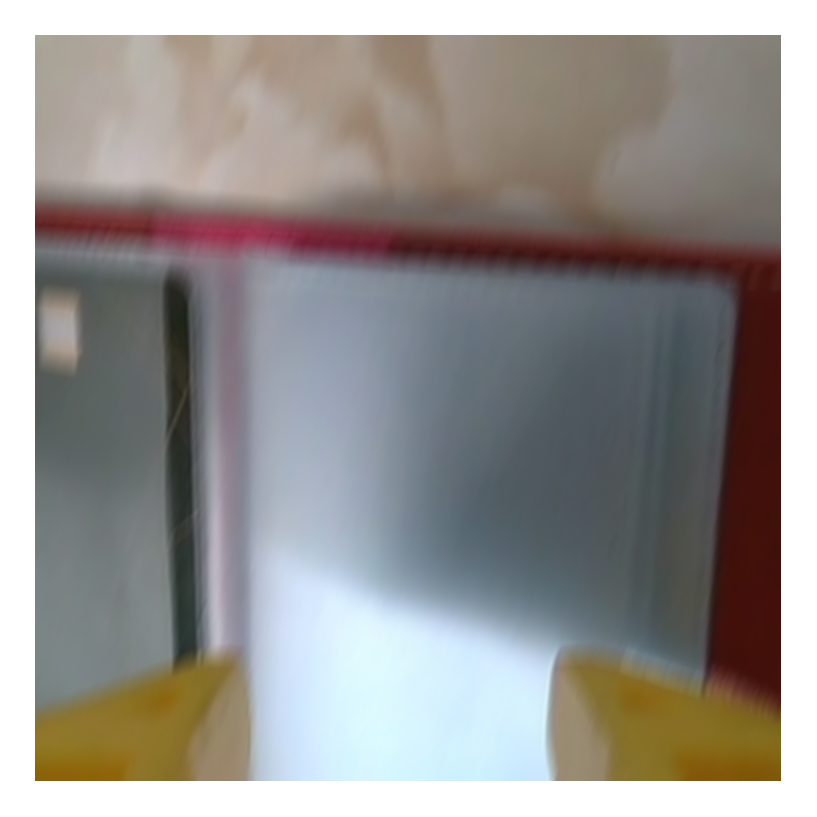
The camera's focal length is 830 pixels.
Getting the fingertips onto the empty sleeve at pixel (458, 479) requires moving 0.8 centimeters right, 1.1 centimeters up and 2.8 centimeters forward.
